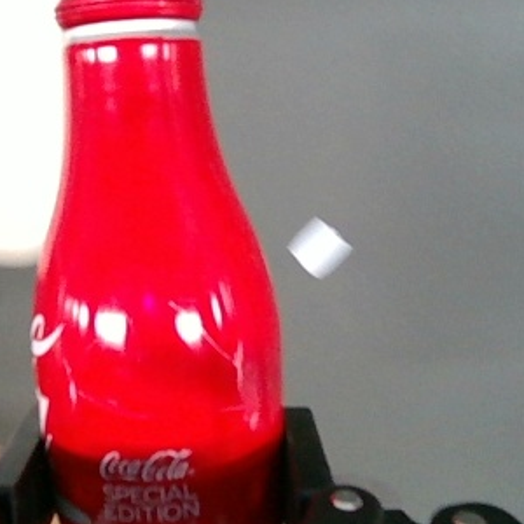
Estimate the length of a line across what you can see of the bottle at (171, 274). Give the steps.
Physical span ~ 4.3 cm
Opposite edges: (38, 282), (266, 269)
Apparent span = sqrt((266 - 38)**2 + (282 - 269)**2) = 228 px
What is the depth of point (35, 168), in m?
0.398
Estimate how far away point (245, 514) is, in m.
0.127
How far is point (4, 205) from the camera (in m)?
0.405
